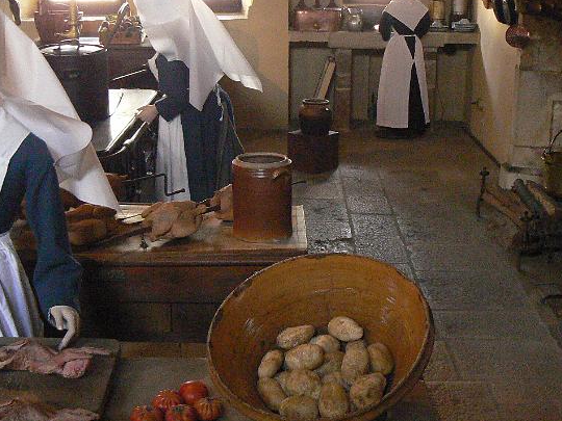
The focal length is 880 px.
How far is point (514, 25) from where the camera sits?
23.4 feet

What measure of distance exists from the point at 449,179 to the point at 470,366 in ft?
12.8

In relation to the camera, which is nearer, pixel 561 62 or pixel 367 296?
pixel 367 296

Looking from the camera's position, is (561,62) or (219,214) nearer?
(219,214)

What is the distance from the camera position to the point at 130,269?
10.8 ft

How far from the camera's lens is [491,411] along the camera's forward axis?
3985mm

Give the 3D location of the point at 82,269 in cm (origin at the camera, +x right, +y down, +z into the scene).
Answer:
(-65, 20, 290)

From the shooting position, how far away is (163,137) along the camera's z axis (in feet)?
18.9

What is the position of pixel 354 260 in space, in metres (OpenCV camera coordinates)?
(0.20, 0.13, 2.35)

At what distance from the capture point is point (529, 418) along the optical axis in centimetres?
393

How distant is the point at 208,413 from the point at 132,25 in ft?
25.8

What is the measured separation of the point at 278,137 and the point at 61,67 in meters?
4.88

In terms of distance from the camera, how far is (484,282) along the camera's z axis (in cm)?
562

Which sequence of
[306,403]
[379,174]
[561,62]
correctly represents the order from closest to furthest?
[306,403] < [561,62] < [379,174]

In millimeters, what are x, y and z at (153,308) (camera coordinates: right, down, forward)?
(-485, 372, 3343)

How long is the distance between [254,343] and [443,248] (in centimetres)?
418

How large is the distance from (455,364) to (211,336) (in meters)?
2.59

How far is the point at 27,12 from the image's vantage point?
10.3m

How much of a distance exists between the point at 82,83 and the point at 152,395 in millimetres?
3546

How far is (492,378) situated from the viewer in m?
4.30

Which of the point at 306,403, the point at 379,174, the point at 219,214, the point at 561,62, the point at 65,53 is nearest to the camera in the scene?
the point at 306,403

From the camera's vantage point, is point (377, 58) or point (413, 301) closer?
point (413, 301)

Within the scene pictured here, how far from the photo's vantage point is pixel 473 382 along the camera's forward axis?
4.26 m
